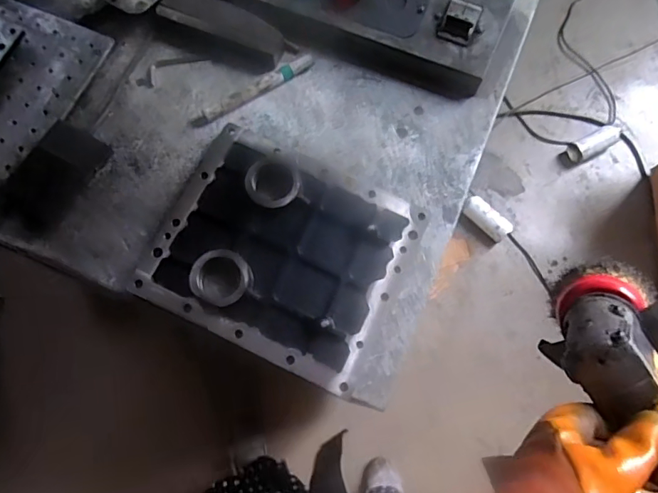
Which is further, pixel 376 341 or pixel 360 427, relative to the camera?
pixel 360 427

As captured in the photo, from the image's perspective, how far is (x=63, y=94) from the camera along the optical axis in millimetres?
570

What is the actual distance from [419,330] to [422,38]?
845 millimetres

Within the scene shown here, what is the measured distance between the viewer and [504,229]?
127.1 cm

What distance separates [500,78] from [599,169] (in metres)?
0.978

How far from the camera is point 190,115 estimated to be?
1.850 feet

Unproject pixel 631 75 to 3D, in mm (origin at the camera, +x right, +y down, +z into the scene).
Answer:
(907, -514, 1458)

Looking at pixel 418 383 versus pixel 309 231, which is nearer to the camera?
pixel 309 231

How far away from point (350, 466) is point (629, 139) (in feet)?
3.919

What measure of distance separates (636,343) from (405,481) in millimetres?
1023

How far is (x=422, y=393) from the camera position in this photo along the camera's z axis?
1.243 m

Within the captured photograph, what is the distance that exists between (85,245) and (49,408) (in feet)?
3.418

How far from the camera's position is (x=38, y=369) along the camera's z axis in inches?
51.13

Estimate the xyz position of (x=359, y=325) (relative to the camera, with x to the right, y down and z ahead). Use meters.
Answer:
(0.030, 0.078, 0.480)

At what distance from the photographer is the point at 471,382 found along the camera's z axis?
1236 mm

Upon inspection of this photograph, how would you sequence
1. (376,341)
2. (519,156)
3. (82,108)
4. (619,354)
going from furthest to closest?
(519,156), (82,108), (376,341), (619,354)

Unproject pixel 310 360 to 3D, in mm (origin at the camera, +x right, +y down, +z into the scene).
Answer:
(-18, 110, 471)

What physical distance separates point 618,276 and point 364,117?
0.307m

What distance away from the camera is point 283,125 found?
0.555m

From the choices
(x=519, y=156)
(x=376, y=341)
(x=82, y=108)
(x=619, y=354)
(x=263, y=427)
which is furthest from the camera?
(x=519, y=156)

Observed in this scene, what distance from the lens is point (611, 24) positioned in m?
1.515

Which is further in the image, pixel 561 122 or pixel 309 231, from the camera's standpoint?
pixel 561 122

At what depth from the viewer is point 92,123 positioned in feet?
1.827
